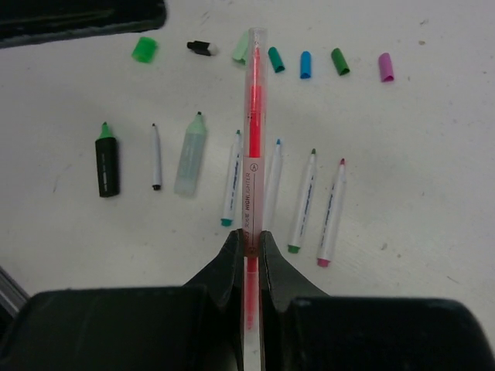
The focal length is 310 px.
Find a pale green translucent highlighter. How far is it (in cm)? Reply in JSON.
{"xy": [191, 154], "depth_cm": 34.9}
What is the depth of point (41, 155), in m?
0.41
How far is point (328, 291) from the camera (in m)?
0.29
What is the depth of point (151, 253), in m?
0.34
